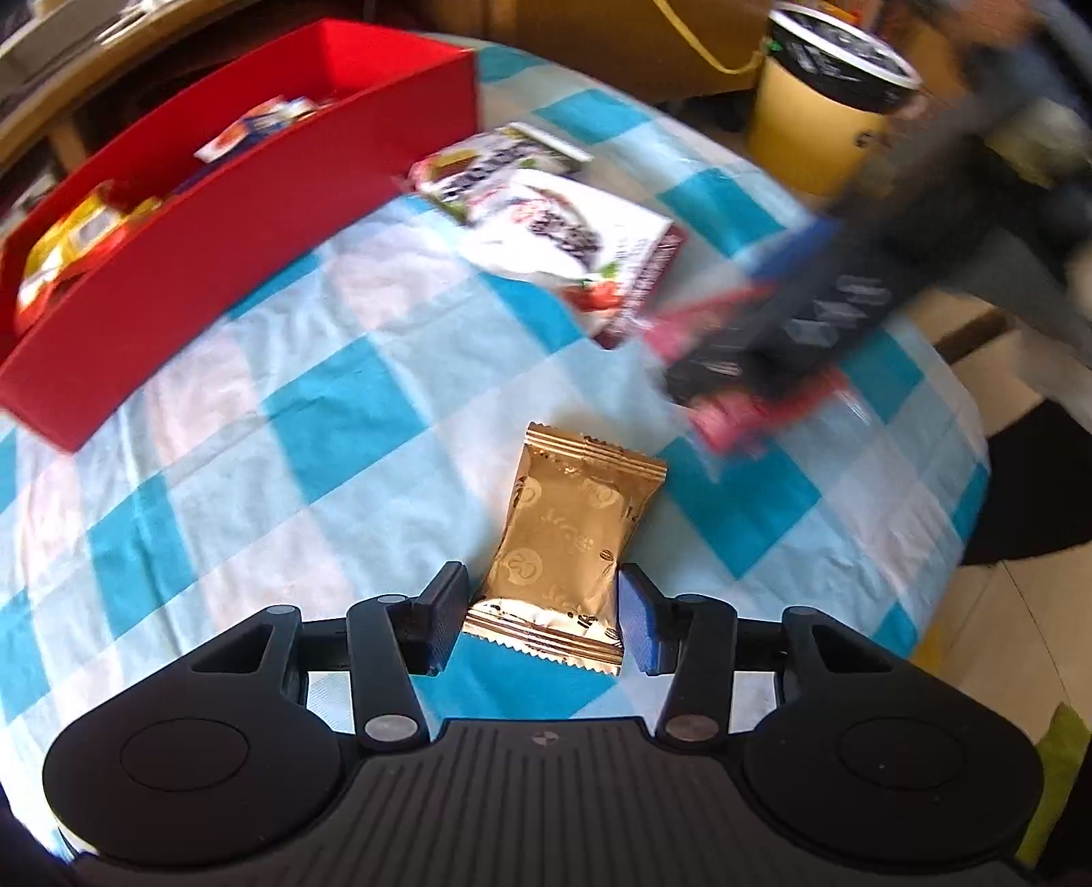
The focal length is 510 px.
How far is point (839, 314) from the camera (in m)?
0.09
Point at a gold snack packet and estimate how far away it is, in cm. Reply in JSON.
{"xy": [567, 540], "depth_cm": 15.1}
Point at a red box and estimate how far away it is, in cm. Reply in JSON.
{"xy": [239, 226], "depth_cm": 17.8}
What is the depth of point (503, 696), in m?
0.15
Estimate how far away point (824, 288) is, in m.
0.09
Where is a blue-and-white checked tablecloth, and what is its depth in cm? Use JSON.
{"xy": [328, 410], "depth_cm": 18.6}
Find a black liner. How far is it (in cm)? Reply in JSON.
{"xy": [810, 68], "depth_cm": 47.0}
